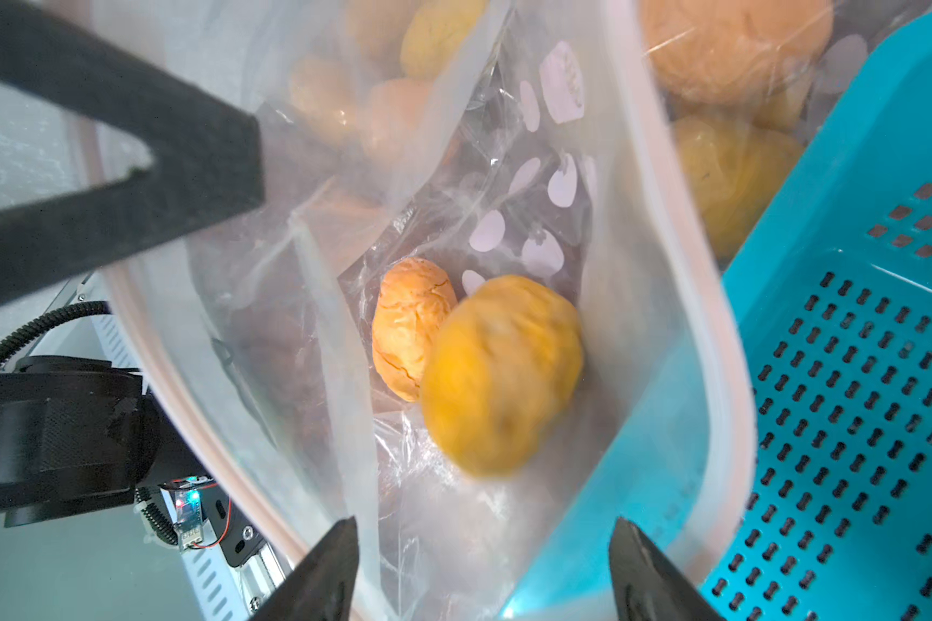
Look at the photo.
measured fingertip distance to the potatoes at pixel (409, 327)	13.9 cm
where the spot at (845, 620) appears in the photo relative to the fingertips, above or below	below
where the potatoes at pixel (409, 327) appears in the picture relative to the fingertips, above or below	above
